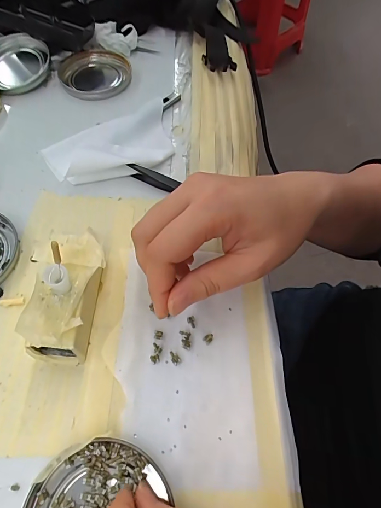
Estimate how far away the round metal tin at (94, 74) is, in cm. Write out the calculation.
Edges: (57, 74), (131, 74)
Physical span ~ 8.2 cm
Span in the image = 131 - 57 = 74 px
Focal length ~ 330 px
Depth = focal length * physical span / span in the image = 330 * 8.2 / 74 = 36.6 cm
